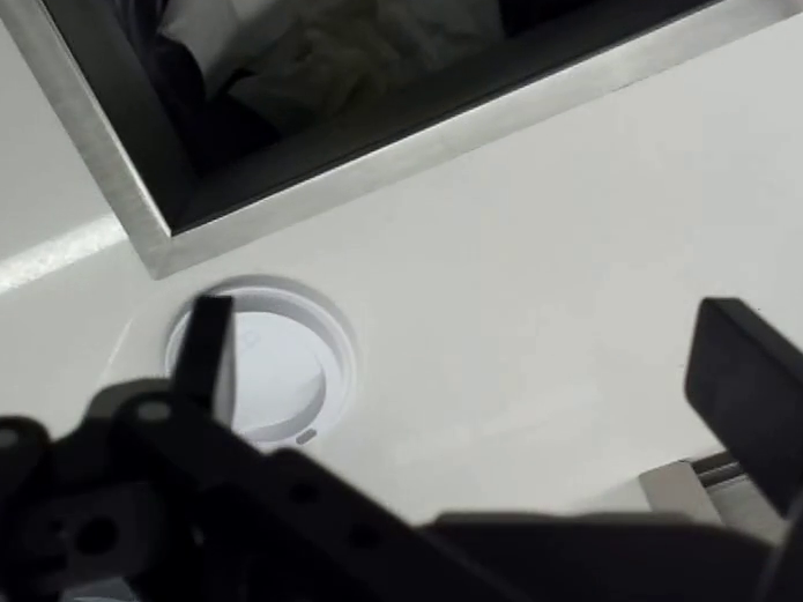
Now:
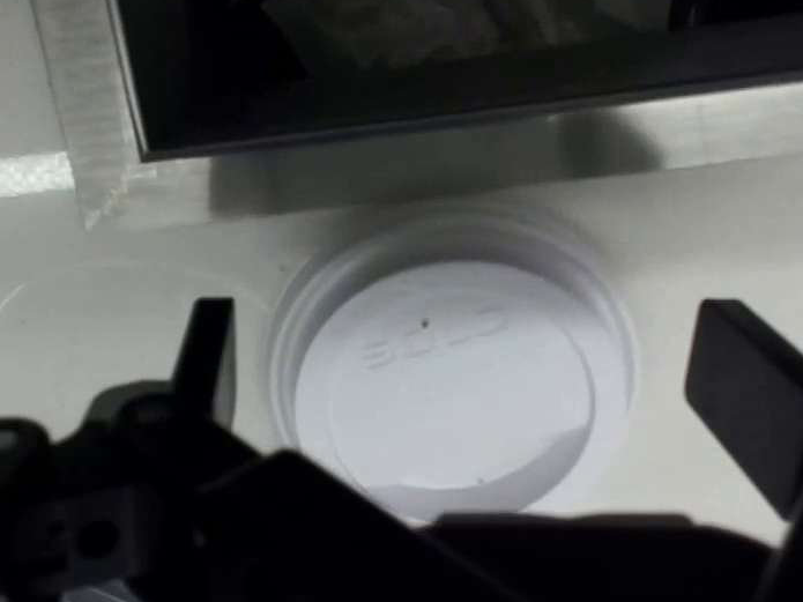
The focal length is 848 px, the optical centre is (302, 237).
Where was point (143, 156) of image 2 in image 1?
[170, 234]
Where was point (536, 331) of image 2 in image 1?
[402, 265]
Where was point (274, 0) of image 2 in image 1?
[238, 84]
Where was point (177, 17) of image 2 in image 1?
[171, 144]
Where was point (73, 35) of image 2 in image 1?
[117, 185]
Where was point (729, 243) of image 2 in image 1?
[484, 192]
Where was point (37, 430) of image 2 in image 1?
on the gripper
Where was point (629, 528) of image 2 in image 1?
on the gripper
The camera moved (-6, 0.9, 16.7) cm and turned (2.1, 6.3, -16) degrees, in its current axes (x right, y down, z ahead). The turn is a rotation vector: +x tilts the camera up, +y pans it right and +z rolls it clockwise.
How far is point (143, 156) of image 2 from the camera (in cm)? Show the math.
Match in image 1: (170, 234)
Lens distortion: small
Corrected for the turn = (170, 234) rotated by (-2.1, -6.3, 16) degrees = (75, 215)
Shift in x = 75 - 143 = -68 px
Pixels from centre = 75 - 302 = -227 px
Depth = (focal length × move right - pixels from centre × move ahead) / shift = (848 × (-6) - (-227) × 16.7) / (-68) = (-5088 - (-3790.9)) / (-68) = -1297.1 / (-68) = 19.1 cm
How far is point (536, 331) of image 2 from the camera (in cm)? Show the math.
Match in image 1: (402, 265)
Lens distortion: small
Corrected for the turn = (402, 265) rotated by (-2.1, -6.3, 16) degrees = (294, 309)
Shift in x = 294 - 536 = -242 px
Pixels from centre = 294 - 302 = -8 px
Depth = (focal length × move right - pixels from centre × move ahead) / shift = (848 × (-6) - (-8) × 16.7) / (-242) = (-5088 - (-133.6)) / (-242) = -4954.4 / (-242) = 20.5 cm
